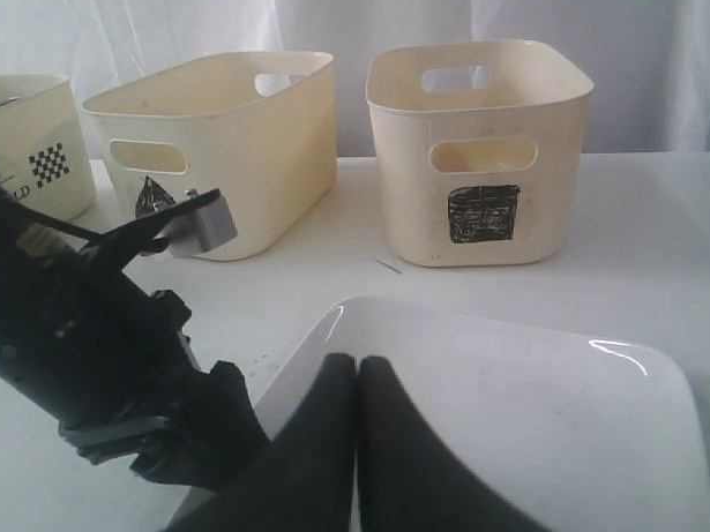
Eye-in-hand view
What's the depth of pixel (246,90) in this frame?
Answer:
I'd estimate 26.5 inches.
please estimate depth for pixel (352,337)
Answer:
Its depth is about 16.3 inches.
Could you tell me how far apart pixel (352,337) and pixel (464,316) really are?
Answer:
roughly 3.2 inches
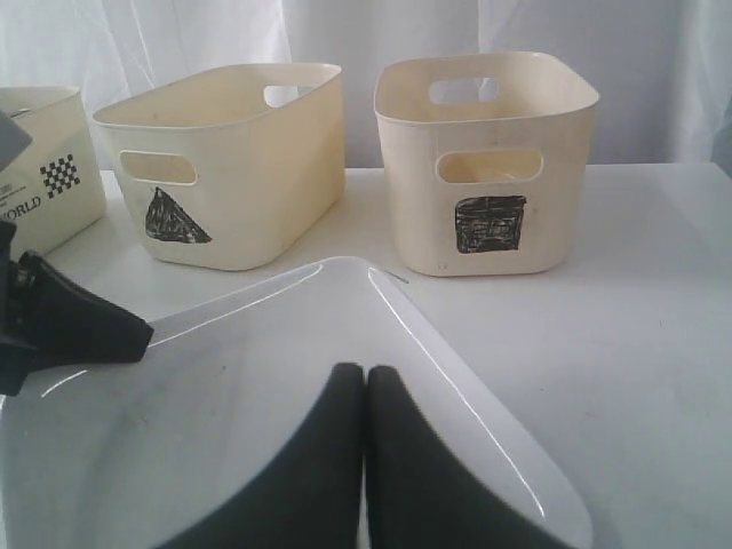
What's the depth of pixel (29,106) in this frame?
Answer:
I'd estimate 22.9 inches.
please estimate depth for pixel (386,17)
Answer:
Its depth is about 27.4 inches.
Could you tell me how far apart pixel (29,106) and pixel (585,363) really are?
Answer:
roughly 22.6 inches
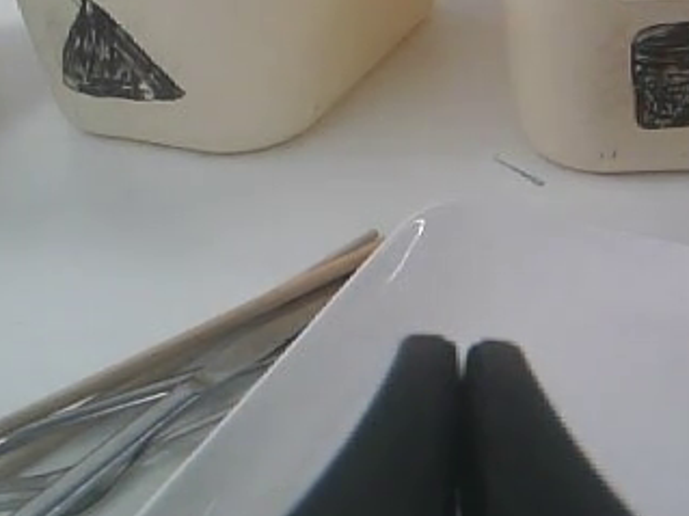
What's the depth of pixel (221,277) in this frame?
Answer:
I'd estimate 17.7 inches.
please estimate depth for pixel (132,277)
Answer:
Its depth is about 18.1 inches.
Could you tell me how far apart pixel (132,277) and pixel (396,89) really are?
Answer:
roughly 7.3 inches
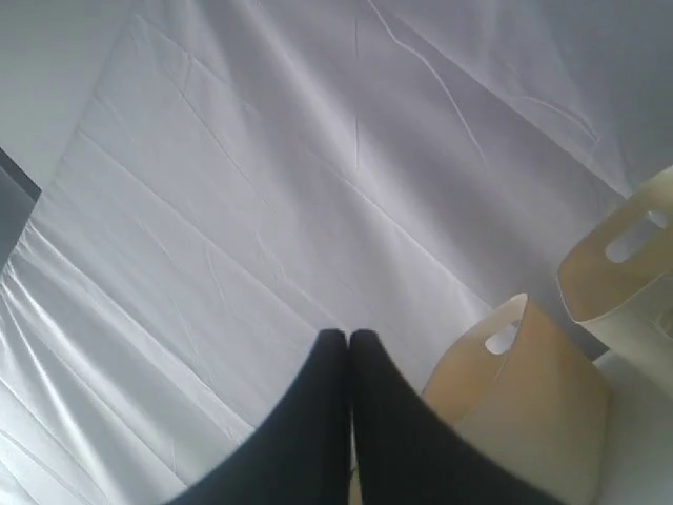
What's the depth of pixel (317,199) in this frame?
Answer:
I'd estimate 32.0 inches.
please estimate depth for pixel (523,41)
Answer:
Its depth is about 27.6 inches.
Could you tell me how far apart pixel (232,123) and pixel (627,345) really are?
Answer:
roughly 24.9 inches
